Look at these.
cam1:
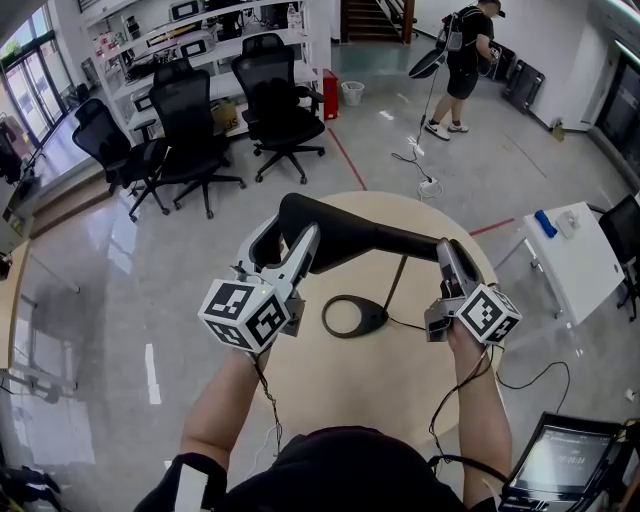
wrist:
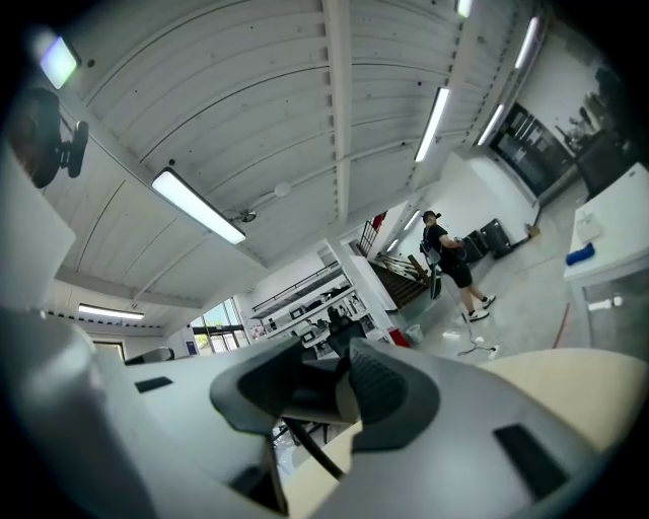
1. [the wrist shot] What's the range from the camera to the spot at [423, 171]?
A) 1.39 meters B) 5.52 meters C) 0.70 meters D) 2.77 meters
D
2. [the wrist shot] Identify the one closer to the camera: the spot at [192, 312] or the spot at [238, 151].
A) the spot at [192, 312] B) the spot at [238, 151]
B
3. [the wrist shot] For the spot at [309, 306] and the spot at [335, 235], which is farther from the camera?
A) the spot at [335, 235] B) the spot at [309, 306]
A
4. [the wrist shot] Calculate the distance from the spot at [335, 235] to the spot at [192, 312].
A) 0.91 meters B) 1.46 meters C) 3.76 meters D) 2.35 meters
C
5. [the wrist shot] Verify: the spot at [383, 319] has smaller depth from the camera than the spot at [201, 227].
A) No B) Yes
A
